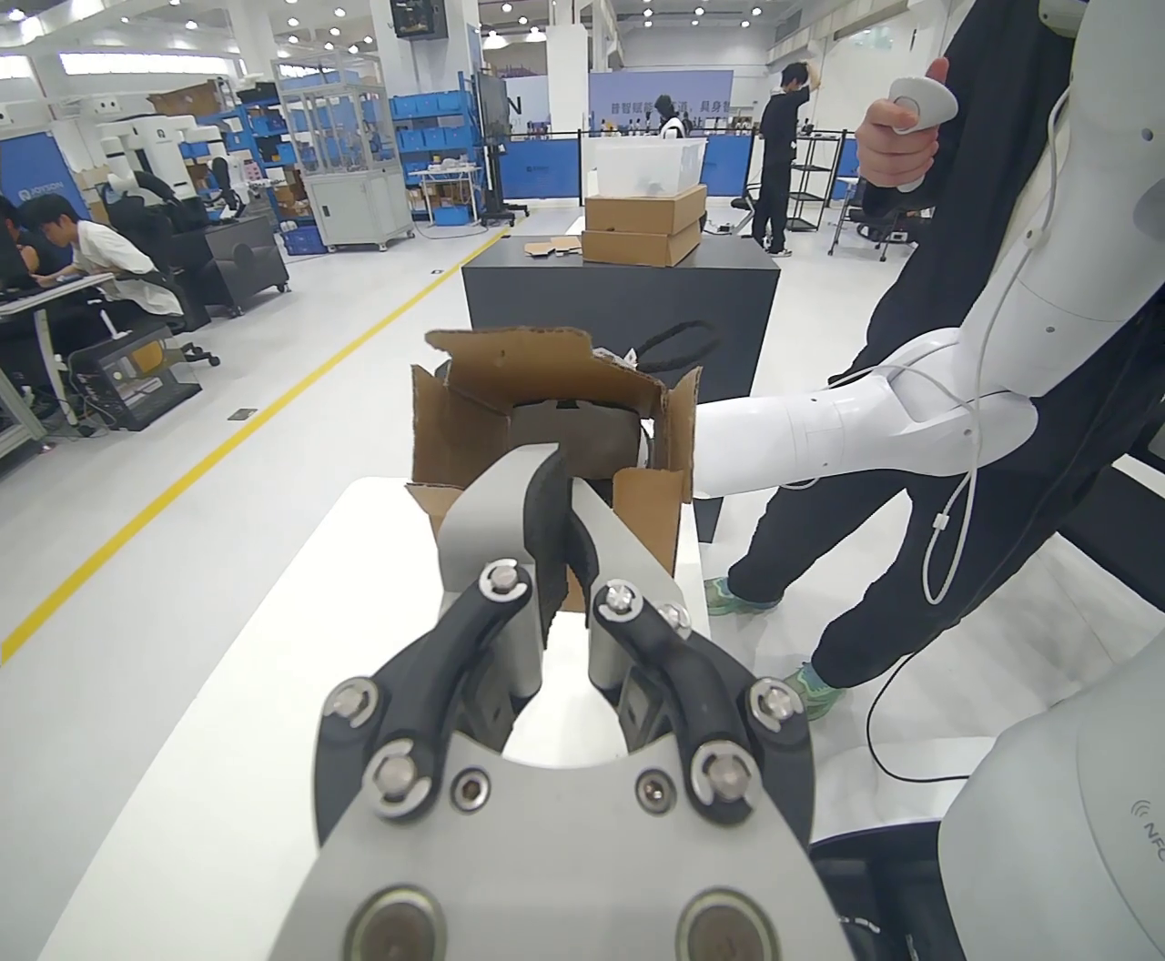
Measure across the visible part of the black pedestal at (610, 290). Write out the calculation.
Physical span ≈ 72.0 cm
Edges: (478, 256), (765, 330)
Span in pixels = √((765 - 478)² + (330 - 256)²) = 296 px
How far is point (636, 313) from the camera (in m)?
1.018
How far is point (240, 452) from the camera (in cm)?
199.4
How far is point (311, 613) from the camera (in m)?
0.566
